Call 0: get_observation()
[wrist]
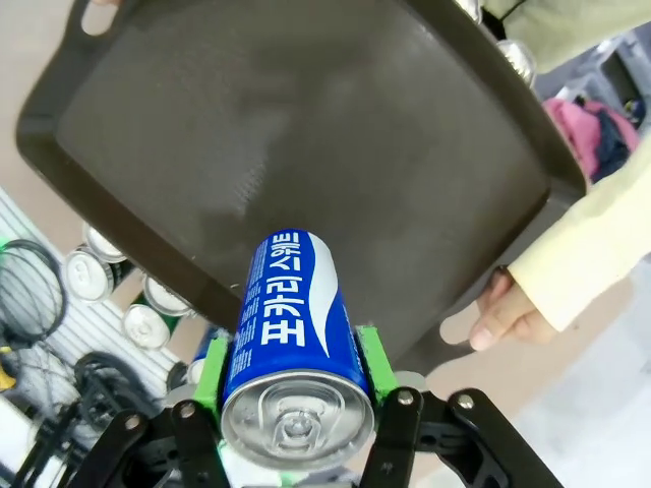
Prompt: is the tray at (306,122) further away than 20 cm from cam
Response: Yes.

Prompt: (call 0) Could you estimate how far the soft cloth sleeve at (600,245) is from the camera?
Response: 22.7 cm.

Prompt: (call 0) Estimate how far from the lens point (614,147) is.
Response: 107.6 cm.

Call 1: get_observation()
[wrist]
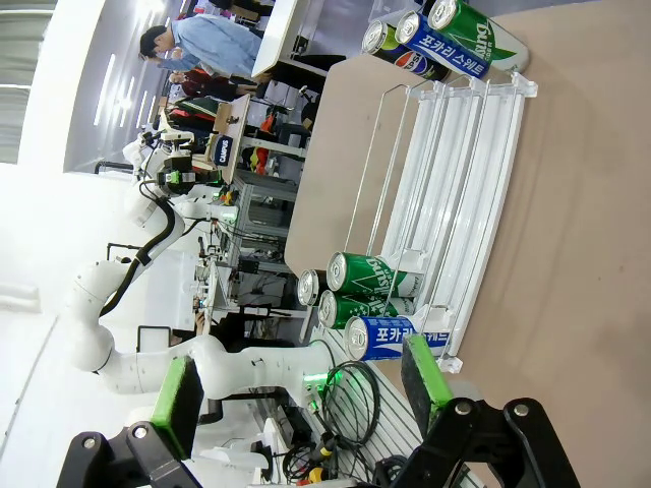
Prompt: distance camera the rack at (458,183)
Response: 48.3 cm.

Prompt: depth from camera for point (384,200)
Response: 65.4 cm.

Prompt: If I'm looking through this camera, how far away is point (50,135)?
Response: 318.8 cm.

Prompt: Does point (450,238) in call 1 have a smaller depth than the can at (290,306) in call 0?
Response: No.

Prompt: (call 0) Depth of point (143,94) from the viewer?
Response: 23.2 cm.

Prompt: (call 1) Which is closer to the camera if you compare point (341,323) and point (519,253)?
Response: Point (519,253).

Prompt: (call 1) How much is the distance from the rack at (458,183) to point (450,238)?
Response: 7.8 cm.

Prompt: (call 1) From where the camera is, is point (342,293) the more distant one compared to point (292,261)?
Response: No.

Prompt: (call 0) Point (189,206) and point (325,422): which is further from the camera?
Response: Point (189,206).

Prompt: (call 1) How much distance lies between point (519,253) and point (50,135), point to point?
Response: 456.5 cm.

